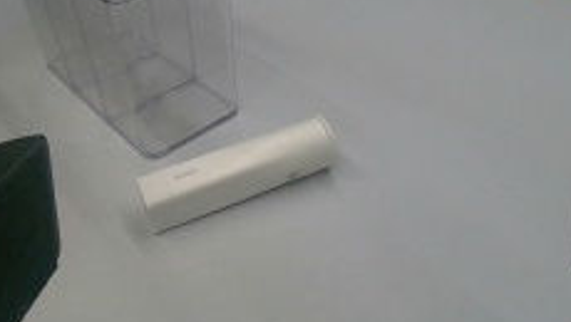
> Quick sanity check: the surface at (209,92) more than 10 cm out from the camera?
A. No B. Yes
B
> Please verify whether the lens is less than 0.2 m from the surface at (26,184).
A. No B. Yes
B
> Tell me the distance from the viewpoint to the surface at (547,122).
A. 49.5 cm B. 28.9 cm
B
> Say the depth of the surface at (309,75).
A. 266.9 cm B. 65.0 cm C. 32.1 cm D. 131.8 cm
C
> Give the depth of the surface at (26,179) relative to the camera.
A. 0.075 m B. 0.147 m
A
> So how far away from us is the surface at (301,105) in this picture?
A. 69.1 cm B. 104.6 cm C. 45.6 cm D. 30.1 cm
D
